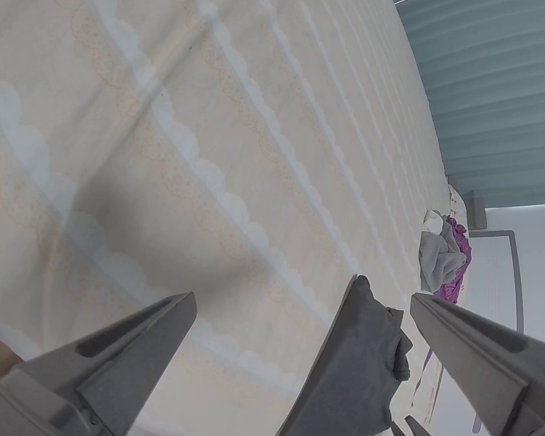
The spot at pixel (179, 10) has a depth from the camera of 121 millimeters.
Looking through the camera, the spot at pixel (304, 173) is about 220 millimeters away.
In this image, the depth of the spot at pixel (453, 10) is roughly 737 millimeters.
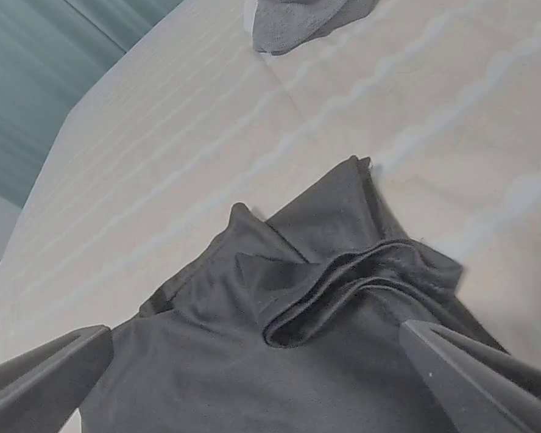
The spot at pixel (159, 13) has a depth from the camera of 1295 millimeters.
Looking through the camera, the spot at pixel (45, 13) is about 1135 millimeters away.
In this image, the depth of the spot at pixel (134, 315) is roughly 285 millimeters.
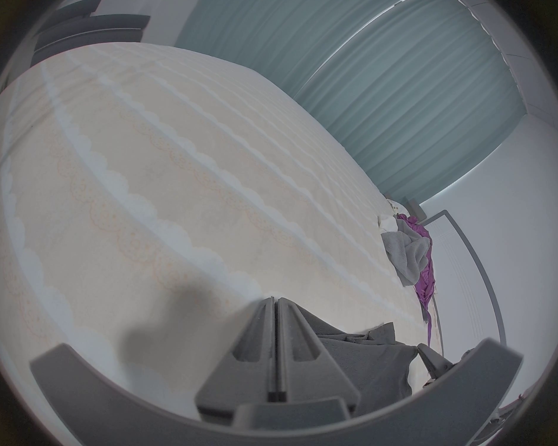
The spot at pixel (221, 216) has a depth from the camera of 114 millimeters.
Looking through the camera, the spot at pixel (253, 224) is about 130 millimeters away.
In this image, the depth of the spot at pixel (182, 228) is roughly 90 millimeters.
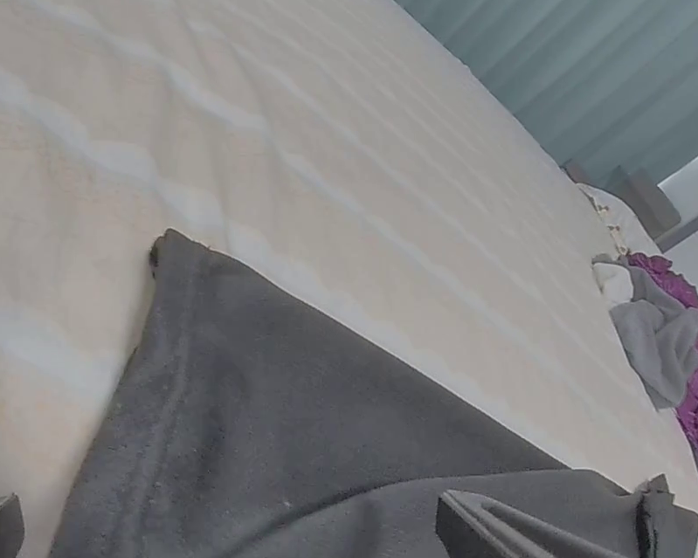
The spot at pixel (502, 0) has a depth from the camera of 1400 millimeters.
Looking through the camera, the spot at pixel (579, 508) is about 243 millimeters away.
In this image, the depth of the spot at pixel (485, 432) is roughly 215 millimeters.
